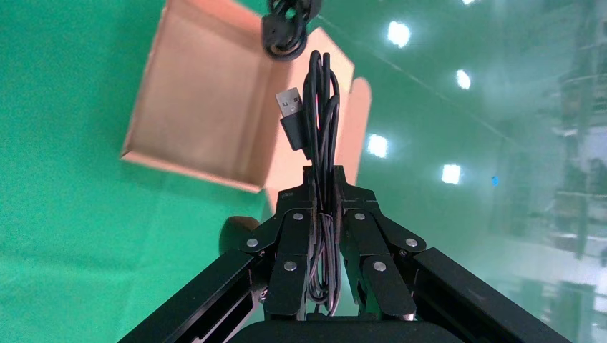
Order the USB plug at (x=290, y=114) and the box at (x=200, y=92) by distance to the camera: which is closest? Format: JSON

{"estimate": "USB plug"}

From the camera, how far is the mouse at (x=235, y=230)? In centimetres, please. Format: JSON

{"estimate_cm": 47}

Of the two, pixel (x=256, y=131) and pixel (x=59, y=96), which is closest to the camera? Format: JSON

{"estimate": "pixel (x=59, y=96)"}

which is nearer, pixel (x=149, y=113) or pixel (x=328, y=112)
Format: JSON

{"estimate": "pixel (x=328, y=112)"}

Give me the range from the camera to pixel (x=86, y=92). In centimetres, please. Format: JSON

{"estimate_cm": 37}

